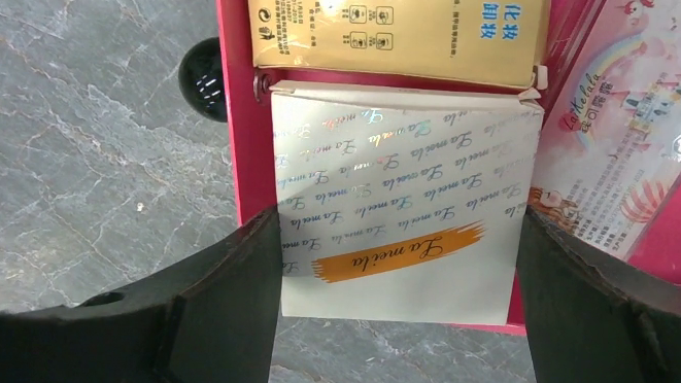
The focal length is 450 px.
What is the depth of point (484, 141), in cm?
12.3
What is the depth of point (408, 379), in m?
0.287
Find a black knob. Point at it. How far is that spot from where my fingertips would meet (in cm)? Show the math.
Where the fingertips would meet: at (403, 214), depth ≈ 15.0 cm
Black knob: at (202, 85), depth ≈ 15.4 cm
Ahead = object depth - fingertip depth = 15.4 - 15.0 = 0.4 cm
Right of the fingertips ≈ -7.0 cm
Down from the fingertips ≈ -4.4 cm
Straight-line distance = √(ahead² + right² + down²) = √(0.4² + (-7.0)² + (-4.4)²) = 8.3 cm
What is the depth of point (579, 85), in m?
0.149
